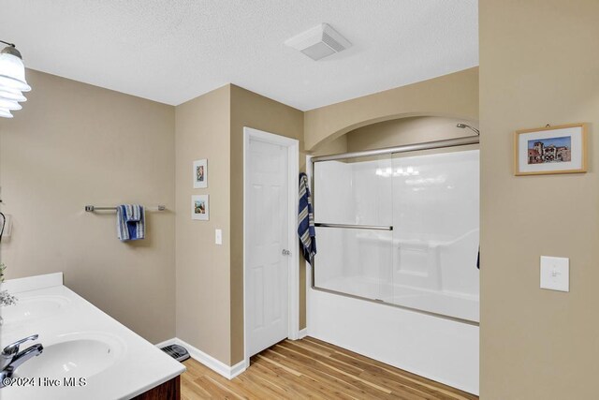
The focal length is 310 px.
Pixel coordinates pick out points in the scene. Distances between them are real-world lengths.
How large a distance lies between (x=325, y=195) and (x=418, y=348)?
1.71m

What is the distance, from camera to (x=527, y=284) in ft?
3.95

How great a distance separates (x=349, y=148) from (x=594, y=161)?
3.31 metres

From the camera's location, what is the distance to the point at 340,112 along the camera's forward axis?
10.1ft

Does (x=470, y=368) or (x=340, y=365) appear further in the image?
(x=340, y=365)

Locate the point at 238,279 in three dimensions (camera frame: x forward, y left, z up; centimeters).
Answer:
(266, 53, -69)

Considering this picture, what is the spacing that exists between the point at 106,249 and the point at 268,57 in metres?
2.09

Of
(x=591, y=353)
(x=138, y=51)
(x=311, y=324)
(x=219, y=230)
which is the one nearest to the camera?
(x=591, y=353)

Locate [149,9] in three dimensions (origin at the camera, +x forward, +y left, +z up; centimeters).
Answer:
(162, 79, 100)

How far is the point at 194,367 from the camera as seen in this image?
2729 millimetres

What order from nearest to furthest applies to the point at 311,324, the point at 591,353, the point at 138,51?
the point at 591,353 → the point at 138,51 → the point at 311,324

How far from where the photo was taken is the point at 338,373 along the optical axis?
8.61 feet

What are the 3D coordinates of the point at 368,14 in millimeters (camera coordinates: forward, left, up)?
(1652, -369, 993)

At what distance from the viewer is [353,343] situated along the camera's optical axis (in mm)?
3018

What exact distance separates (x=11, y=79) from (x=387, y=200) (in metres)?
2.79

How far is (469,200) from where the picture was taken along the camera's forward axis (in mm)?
2707

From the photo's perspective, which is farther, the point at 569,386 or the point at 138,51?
the point at 138,51

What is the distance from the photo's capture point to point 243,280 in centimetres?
271

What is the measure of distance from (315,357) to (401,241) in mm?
1376

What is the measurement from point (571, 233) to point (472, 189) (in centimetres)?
167

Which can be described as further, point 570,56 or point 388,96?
point 388,96

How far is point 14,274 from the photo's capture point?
2.17 m

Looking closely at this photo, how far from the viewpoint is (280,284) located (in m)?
3.22
